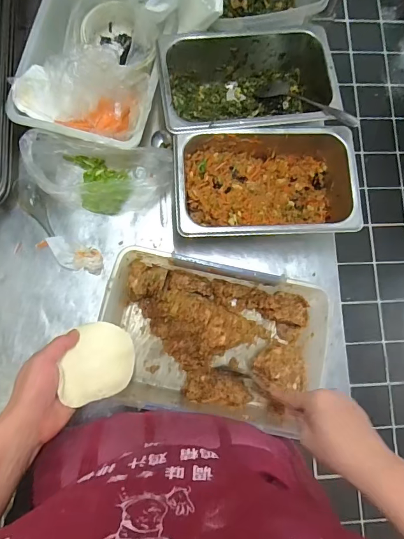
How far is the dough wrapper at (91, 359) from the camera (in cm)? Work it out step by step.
Opposite edges: (95, 322), (95, 401)
Actual span ≈ 9.6 cm
Span in the image = 401 - 322 = 79 px
Focal length ≈ 380 px
Depth = focal length × actual span / span in the image = 380 × 9.6 / 79 = 46.2 cm
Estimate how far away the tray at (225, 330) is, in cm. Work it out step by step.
Opposite edges: (98, 318), (325, 365)
Actual span ≈ 33.2 cm
Span in the image = √((325 - 98)² + (365 - 318)²) = 232 px
Depth = focal length × actual span / span in the image = 380 × 33.2 / 232 = 54.4 cm
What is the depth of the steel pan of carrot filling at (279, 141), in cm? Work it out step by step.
Opposite edges: (173, 184), (358, 178)
Actual span ≈ 28.0 cm
Span in the image = √((358 - 173)² + (184 - 178)²) = 185 px
Depth = focal length × actual span / span in the image = 380 × 28.0 / 185 = 57.5 cm
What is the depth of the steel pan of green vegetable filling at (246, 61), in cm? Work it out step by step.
Opposite edges: (159, 86), (335, 71)
Actual span ≈ 28.2 cm
Span in the image = √((335 - 159)² + (86 - 71)²) = 177 px
Depth = focal length × actual span / span in the image = 380 × 28.2 / 177 = 60.5 cm
